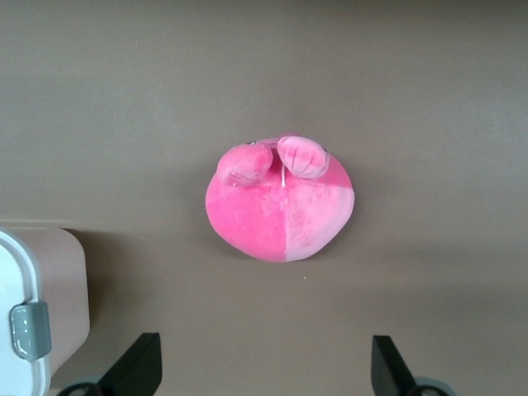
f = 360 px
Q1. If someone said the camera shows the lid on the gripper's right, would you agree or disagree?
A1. Disagree.

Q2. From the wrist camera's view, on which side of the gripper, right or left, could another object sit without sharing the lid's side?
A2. Right.

